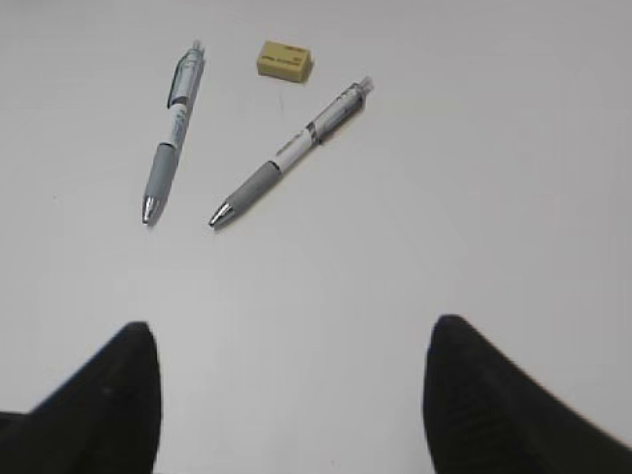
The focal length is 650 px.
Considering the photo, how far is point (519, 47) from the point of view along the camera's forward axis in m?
0.45

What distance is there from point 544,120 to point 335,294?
0.583 ft

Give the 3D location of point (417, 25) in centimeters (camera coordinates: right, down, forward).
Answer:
(7.1, -14.7, 45.9)

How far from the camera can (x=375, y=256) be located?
368 mm

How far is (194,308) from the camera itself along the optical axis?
0.35 m

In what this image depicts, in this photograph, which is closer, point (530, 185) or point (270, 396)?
point (270, 396)

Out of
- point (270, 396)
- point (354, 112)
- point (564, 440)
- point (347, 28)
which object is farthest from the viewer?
point (347, 28)

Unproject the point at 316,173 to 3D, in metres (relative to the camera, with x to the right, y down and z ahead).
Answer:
(0.000, -0.039, 0.399)

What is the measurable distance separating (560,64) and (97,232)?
315 millimetres

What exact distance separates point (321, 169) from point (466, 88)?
0.372 ft

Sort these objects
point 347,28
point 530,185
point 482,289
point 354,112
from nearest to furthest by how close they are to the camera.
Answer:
point 482,289 → point 530,185 → point 354,112 → point 347,28

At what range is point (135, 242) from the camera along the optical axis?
1.237ft

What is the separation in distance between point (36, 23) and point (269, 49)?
17.7 centimetres

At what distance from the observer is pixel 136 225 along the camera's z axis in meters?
0.38

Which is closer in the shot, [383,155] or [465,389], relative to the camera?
[465,389]

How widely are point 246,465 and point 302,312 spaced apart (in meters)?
0.08

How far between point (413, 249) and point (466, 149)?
7.9 centimetres

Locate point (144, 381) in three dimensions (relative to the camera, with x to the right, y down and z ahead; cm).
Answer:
(-2.8, 2.4, 10.8)

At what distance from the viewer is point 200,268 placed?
36.7 centimetres

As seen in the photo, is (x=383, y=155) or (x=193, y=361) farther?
(x=383, y=155)

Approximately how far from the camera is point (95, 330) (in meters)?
0.35

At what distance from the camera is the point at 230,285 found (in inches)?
14.24

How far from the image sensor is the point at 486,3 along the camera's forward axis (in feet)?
1.53
